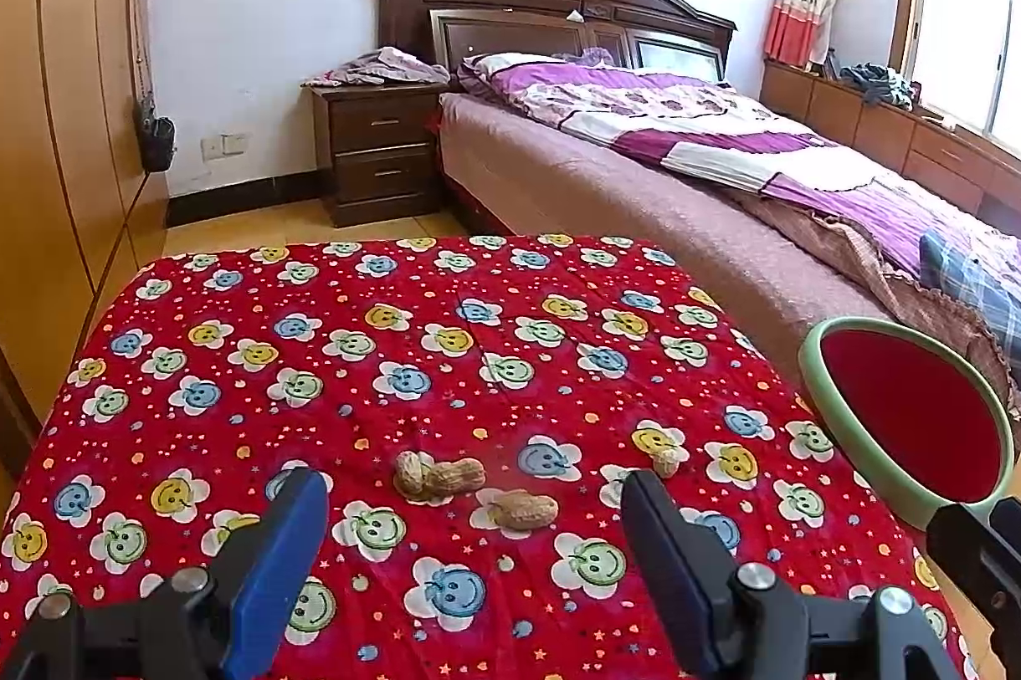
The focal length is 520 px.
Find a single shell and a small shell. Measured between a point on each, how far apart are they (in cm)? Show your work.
Single shell: pixel (524, 509), depth ~ 25.5 cm
Small shell: pixel (669, 460), depth ~ 27.9 cm
Offset in the image plane ~ 8.9 cm
Depth offset = 27.9 - 25.5 = 2.4 cm
Total distance = sqrt(offset in the image plane**2 + depth offset**2) = sqrt(8.9**2 + 2.4**2) = 9.2 cm
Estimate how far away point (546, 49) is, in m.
1.968
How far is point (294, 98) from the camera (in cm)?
176.9
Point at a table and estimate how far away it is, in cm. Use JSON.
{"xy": [454, 624], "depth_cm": 21.0}
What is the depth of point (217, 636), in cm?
6.2
